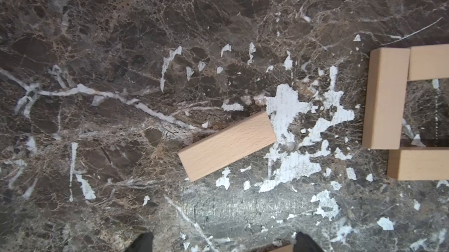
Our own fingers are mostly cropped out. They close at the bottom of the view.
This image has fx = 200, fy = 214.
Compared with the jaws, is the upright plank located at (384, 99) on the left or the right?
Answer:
Right
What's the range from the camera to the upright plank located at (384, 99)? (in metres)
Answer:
Roughly 0.193 metres
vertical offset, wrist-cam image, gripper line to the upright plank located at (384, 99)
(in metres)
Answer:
Up 0.026 metres
